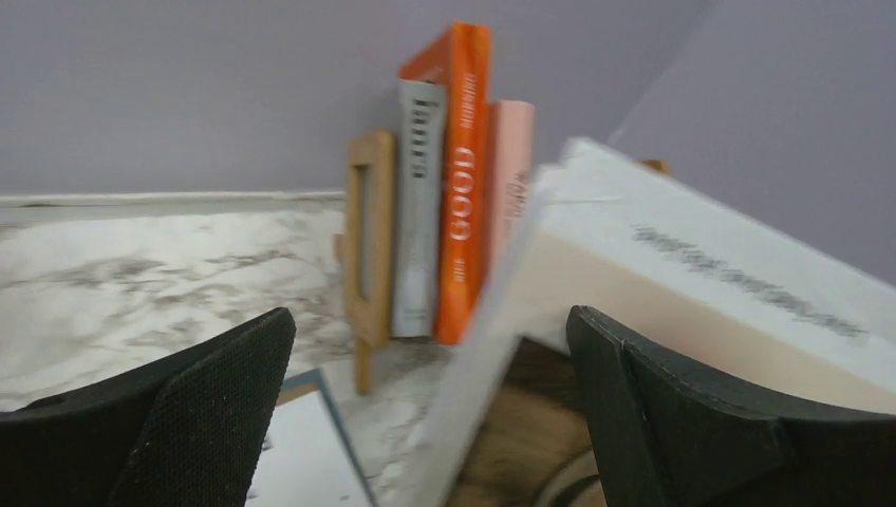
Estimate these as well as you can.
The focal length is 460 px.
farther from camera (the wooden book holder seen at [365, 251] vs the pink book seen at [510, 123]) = wooden book holder
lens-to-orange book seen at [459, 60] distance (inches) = 15
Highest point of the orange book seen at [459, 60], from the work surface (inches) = 13
